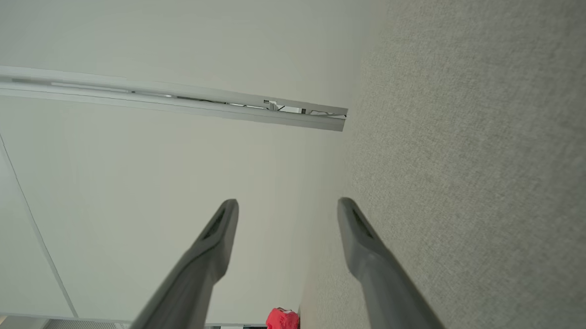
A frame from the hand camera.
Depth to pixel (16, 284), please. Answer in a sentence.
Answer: The estimated depth of pixel (16, 284) from the camera is 824 mm.
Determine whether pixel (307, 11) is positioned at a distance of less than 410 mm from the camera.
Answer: No.
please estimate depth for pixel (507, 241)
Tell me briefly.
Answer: Pixel (507, 241) is at a depth of 118 mm.
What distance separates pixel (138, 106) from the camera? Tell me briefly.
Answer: The distance between the lens and pixel (138, 106) is 667 mm.
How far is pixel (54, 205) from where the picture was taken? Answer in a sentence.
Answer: The estimated depth of pixel (54, 205) from the camera is 739 mm.
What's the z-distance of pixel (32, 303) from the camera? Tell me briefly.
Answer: The depth at pixel (32, 303) is 863 mm.
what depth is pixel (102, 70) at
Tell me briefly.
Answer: The camera is separated from pixel (102, 70) by 628 mm.
